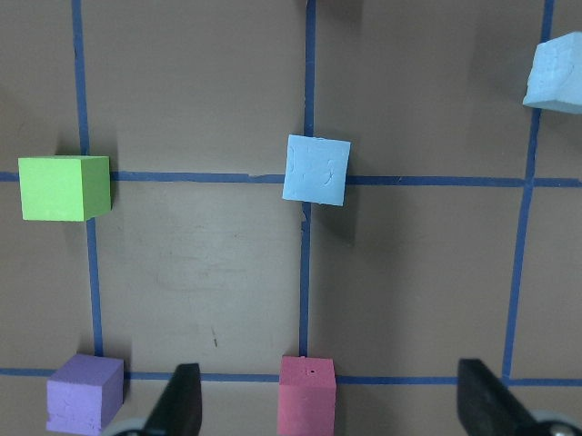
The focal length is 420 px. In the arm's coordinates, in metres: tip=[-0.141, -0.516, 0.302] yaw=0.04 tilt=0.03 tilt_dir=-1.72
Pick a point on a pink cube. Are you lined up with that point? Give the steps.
Pink cube: at (306, 413)
Spot straight below the gripper: (308, 232)
Gap right in the image ≈ -0.006 m
Gap up in the image ≈ -0.182 m
Image right, in the arm's axes = (cos(yaw), sin(yaw)) = (cos(0.04), sin(0.04)) = (0.999, 0.040)
Image up, in the arm's axes = (-sin(yaw), cos(yaw)) = (-0.040, 0.999)
Move = gap right × image right + gap up × image up = -0.006 × (0.999, 0.040) + (-0.182) × (-0.040, 0.999) = (0.001, -0.182) m
Goal = tip + move = (-0.141, -0.516) + (0.001, -0.182) = (-0.140, -0.698) m
Distance to move = √(0.001² + (-0.182)²) = 0.182 m
Lined up (within 0.02 m)? 0.182 ≥ 0.02, so no
